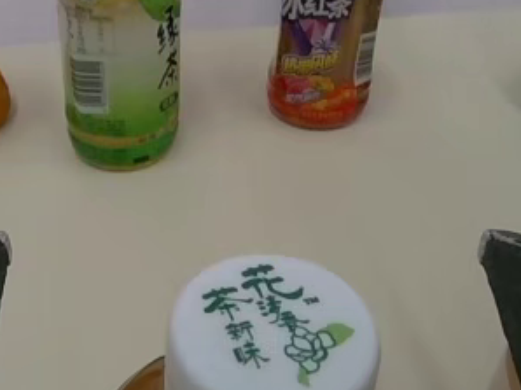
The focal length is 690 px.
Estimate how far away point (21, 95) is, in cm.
45.1
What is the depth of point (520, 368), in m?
0.093
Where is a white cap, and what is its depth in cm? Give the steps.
Location: (273, 373)
Edges: (164, 358), (374, 384)
Span in the image = √((374 − 164)² + (384 − 358)²) = 212 px
Real span ≈ 2.7 cm
Distance = focal length × real span ÷ span in the image = 690 × 2.7 ÷ 212 = 8.8 cm
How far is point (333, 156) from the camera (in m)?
0.396
